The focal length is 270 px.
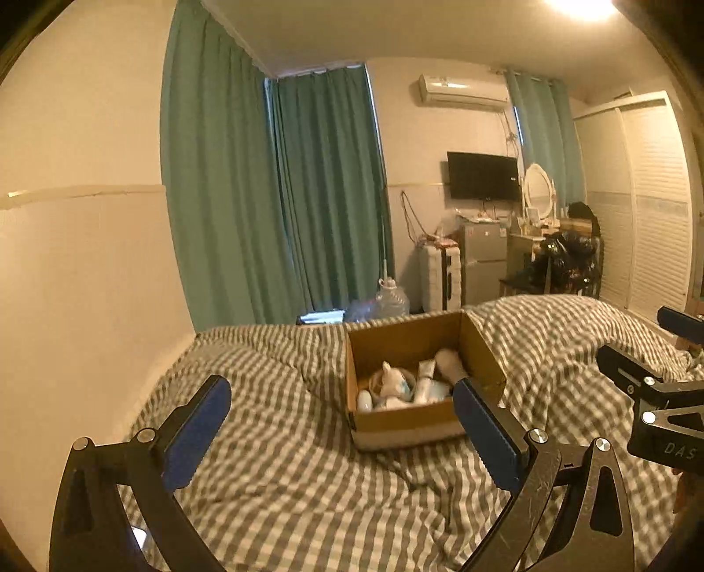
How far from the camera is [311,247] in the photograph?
248.7 cm

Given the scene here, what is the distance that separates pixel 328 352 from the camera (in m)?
0.590

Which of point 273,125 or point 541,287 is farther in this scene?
point 273,125

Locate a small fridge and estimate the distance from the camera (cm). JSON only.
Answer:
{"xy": [484, 260], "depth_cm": 194.1}

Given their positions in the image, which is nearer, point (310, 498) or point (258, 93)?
point (310, 498)

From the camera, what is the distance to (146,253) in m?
0.663

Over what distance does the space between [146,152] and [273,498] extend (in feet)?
3.289

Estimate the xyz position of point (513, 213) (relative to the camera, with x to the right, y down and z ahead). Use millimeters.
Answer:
(1634, -838, 2109)

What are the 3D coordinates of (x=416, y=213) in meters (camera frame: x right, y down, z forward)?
(0.663, -0.788, 2.265)

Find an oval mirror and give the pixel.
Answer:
(538, 185)

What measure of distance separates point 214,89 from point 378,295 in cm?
173.6

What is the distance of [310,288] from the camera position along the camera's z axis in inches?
102.24

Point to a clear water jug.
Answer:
[390,299]

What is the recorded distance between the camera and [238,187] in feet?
4.763

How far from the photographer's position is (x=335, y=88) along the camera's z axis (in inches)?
78.40

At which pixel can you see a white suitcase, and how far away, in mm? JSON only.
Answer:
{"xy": [440, 273], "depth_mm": 1974}

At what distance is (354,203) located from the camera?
233.8 centimetres

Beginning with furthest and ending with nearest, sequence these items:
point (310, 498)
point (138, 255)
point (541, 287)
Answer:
point (541, 287) > point (138, 255) > point (310, 498)

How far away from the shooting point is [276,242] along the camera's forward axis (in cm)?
210.1

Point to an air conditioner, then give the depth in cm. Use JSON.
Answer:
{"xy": [462, 93], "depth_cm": 170.8}

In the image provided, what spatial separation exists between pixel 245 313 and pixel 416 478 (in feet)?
4.446

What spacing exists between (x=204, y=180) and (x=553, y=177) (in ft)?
9.706

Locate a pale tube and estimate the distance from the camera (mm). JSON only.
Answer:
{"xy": [425, 379], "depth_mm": 427}
